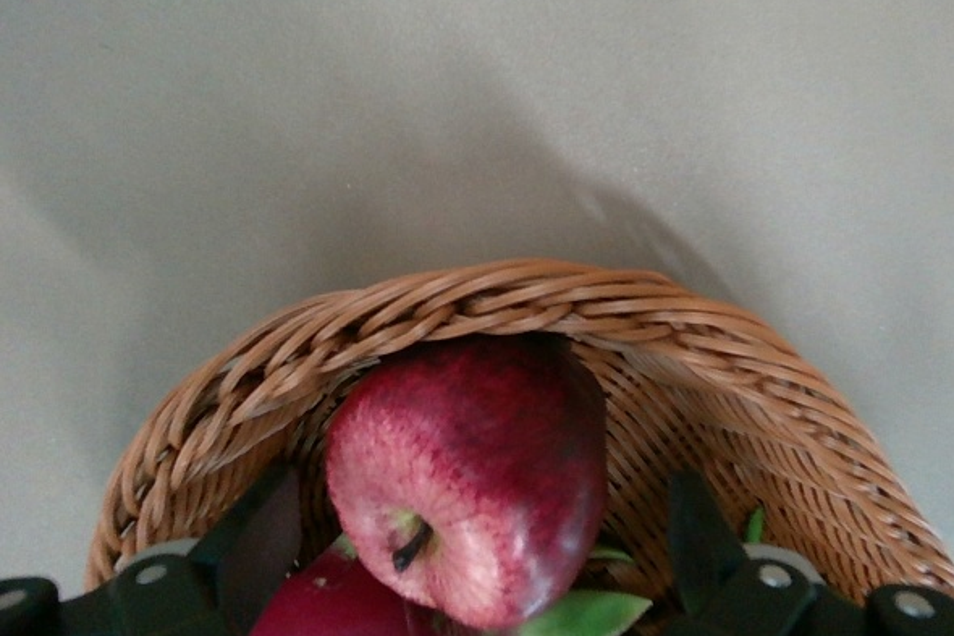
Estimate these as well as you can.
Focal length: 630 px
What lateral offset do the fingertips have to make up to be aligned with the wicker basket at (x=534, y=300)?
right by 0.5 inches
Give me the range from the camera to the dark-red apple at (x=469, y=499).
approx. 5.5 inches
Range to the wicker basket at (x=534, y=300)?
approx. 5.8 inches
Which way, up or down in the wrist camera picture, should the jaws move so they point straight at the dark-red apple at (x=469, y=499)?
up
